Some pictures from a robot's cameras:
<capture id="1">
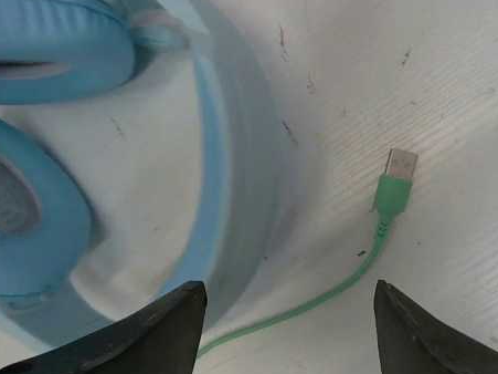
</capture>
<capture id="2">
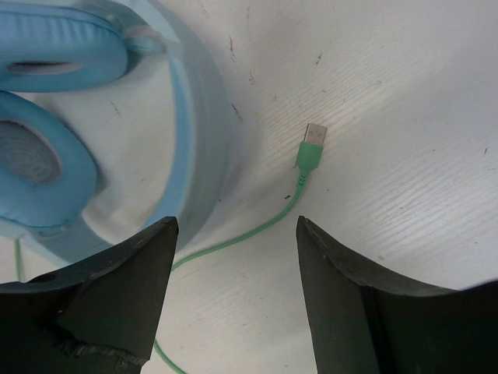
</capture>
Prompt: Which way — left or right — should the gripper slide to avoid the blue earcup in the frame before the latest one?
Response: right

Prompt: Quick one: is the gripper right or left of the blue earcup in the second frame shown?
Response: right

